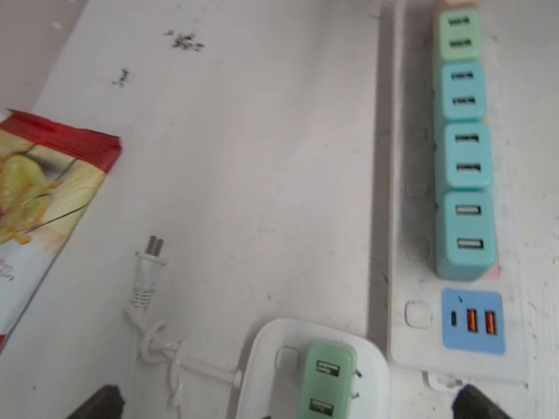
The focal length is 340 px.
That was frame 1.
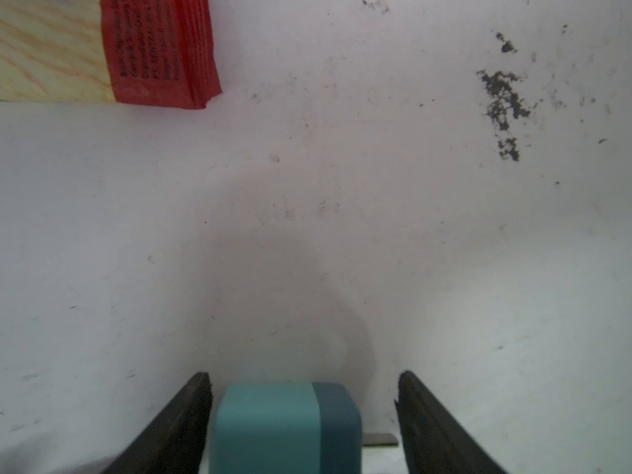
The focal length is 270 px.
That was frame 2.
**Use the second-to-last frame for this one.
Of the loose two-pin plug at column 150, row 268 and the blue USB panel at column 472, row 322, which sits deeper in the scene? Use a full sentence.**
Between the blue USB panel at column 472, row 322 and the loose two-pin plug at column 150, row 268, the one that lies farther from the camera is the loose two-pin plug.

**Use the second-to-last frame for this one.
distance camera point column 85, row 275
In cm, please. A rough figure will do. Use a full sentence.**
The distance from the camera to point column 85, row 275 is 35 cm.

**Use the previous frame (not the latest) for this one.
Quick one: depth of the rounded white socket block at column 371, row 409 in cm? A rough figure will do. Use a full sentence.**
Along the camera's viewing axis, the rounded white socket block at column 371, row 409 is 21 cm out.

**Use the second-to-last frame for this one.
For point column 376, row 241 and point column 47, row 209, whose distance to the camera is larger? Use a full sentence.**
Of point column 376, row 241 and point column 47, row 209, the one farther from the camera is point column 47, row 209.

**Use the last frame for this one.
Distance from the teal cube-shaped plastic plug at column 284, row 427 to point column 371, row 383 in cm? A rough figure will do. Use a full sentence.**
Going straight from point column 371, row 383 to the teal cube-shaped plastic plug at column 284, row 427 covers 5 cm.

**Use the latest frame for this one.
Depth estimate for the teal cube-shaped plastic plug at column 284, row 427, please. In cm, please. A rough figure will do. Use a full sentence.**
In camera coordinates, the teal cube-shaped plastic plug at column 284, row 427 has a depth of 8 cm.

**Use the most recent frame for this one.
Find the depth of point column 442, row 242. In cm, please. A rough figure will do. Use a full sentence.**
Relative to the camera, point column 442, row 242 sits at a depth of 12 cm.

